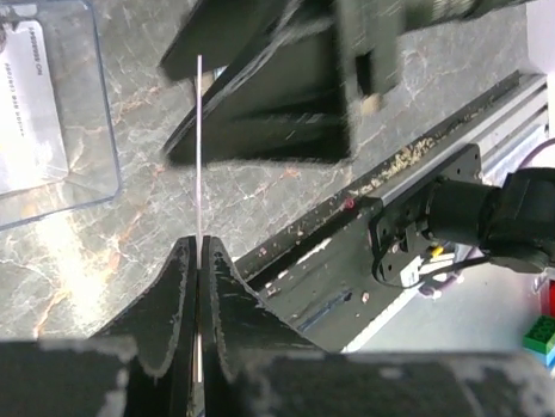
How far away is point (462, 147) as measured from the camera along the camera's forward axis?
60.1 centimetres

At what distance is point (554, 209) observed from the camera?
0.454 meters

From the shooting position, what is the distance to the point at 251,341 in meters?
0.078

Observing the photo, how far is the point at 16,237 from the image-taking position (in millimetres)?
270

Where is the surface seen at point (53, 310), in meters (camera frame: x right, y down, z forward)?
(-0.133, 0.060, 0.293)

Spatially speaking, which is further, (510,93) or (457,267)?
(510,93)

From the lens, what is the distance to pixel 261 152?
0.725 feet

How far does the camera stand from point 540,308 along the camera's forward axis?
0.845 m

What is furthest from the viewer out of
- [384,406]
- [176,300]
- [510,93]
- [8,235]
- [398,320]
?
[510,93]

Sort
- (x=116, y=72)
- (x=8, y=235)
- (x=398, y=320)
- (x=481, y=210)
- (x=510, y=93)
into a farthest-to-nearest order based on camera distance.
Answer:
(x=510, y=93) → (x=398, y=320) → (x=481, y=210) → (x=116, y=72) → (x=8, y=235)

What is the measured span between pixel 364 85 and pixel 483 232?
0.345 metres

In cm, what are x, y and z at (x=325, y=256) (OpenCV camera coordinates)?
(3.9, 4.1, 46.4)

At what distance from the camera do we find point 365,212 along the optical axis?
1.627 ft

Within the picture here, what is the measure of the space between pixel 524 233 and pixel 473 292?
234mm

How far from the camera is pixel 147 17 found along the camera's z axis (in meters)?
0.304

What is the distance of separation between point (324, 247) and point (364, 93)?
26.9cm

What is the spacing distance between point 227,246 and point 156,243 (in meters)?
0.063

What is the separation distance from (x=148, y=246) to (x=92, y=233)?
0.042 metres

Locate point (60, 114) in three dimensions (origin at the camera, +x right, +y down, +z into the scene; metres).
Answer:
(-0.122, -0.053, 0.276)

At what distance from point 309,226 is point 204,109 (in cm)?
25.9

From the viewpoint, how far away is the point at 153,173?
327 millimetres

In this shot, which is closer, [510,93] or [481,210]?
[481,210]

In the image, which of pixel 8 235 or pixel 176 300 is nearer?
pixel 176 300
